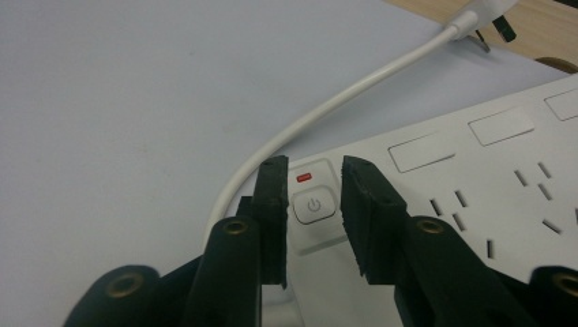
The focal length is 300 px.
Not the length, the width: how wide is the power button at 314,200? Answer: 1.9 centimetres
What's the as-the-crow-flies distance from the white power strip at 479,165 to the power button at 314,200? Answer: 7.9 centimetres
